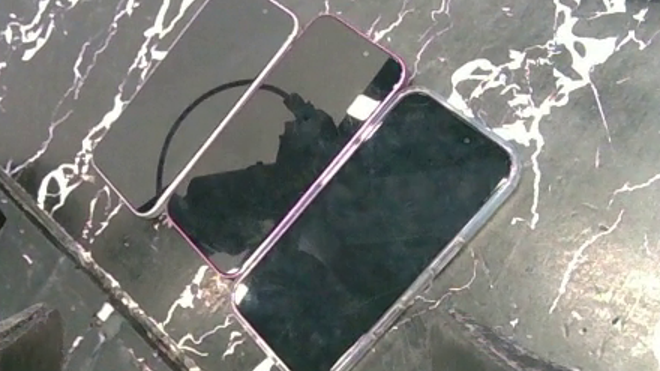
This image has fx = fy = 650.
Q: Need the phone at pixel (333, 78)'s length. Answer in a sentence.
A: The overall length of the phone at pixel (333, 78) works out to 5.7 inches.
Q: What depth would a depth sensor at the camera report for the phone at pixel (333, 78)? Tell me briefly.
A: The depth at the phone at pixel (333, 78) is 13.6 inches.
